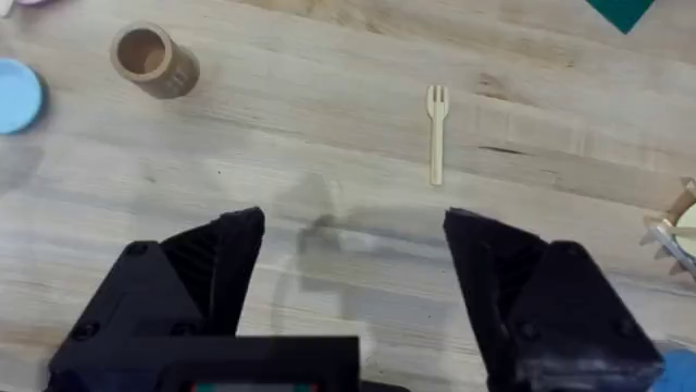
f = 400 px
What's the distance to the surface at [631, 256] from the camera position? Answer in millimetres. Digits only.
456

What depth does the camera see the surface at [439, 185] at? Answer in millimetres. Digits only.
444

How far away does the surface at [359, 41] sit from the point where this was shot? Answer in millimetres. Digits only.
448

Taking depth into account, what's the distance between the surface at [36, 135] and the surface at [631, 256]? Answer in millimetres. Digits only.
667

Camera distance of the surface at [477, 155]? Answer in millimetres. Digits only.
450

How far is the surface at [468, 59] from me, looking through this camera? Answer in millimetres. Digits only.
455

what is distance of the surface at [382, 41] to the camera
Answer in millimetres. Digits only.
449

